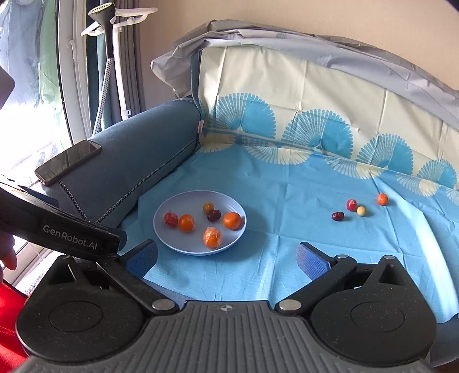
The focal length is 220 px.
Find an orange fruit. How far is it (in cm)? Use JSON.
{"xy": [231, 220], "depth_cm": 44.3}
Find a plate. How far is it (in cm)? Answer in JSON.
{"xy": [187, 202], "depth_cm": 50.7}
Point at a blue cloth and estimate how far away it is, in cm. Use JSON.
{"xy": [289, 203], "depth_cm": 53.7}
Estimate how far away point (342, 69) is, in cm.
58.8
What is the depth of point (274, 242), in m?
0.429
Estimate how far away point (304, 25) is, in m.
0.647
